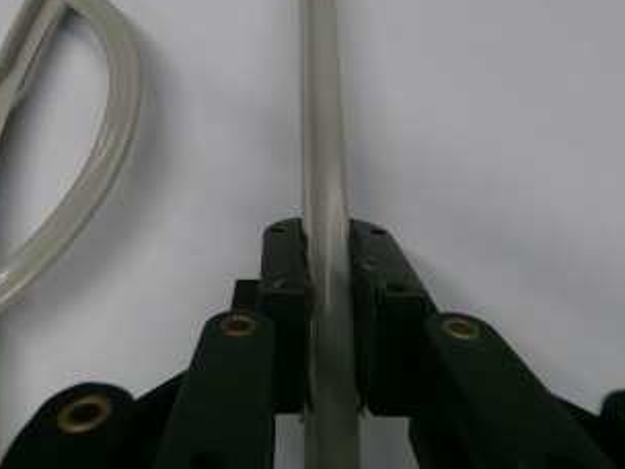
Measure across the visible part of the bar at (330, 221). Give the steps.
Actual size ≈ 1.1 cm
Opposite edges: (302, 222), (347, 221)
Apparent size = sqrt((347 - 302)^2 + (222 - 221)^2) = 45 px
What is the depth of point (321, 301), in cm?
9.4
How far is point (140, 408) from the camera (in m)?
0.065
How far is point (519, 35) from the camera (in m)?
0.165
